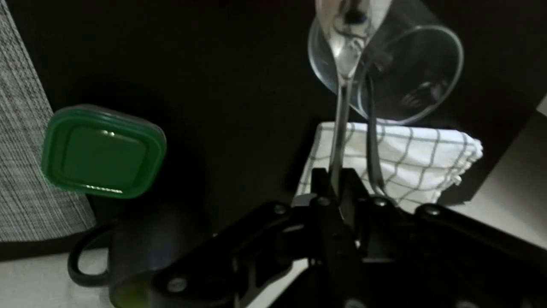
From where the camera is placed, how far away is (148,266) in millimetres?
276

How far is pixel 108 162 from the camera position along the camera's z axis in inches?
10.87

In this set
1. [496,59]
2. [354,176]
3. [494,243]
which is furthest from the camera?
[496,59]

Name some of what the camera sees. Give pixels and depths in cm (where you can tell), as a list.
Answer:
- fork handle (371,140)
- spoon (341,124): 16.0 cm

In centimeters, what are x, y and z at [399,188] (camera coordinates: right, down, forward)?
(16.4, 4.4, 41.7)

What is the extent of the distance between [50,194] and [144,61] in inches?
6.96

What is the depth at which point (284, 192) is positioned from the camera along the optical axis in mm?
408

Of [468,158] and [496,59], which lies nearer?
[496,59]

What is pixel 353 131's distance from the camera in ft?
1.144

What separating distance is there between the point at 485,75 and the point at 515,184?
34.6cm

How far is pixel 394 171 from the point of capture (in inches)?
15.39

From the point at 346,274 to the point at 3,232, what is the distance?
0.405 m

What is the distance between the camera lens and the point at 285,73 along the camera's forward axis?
0.972 feet

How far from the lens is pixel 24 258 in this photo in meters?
0.380

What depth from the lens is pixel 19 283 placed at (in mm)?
363

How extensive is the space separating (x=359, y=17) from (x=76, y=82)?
9.29 inches

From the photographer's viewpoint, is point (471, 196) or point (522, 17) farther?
point (471, 196)

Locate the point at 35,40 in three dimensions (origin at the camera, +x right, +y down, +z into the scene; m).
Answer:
(-0.179, -0.086, 0.234)
